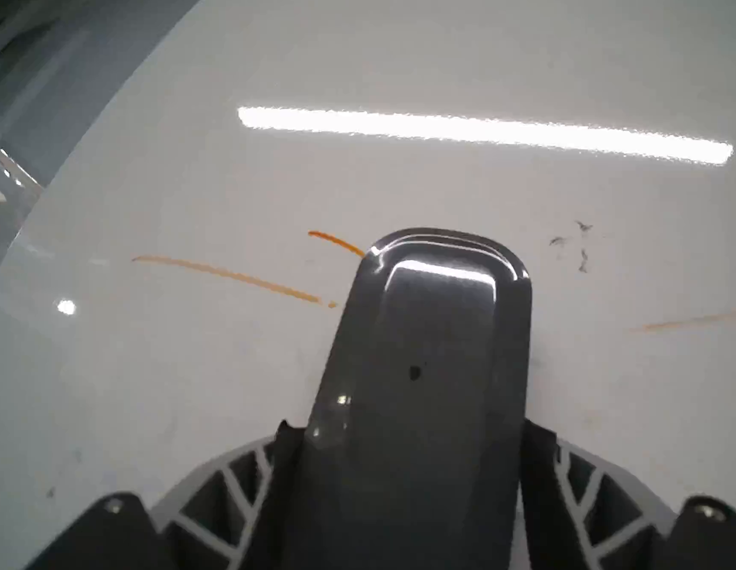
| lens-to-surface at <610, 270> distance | 6.0 inches |
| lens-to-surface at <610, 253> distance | 6.2 inches |
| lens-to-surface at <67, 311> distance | 7.5 inches |
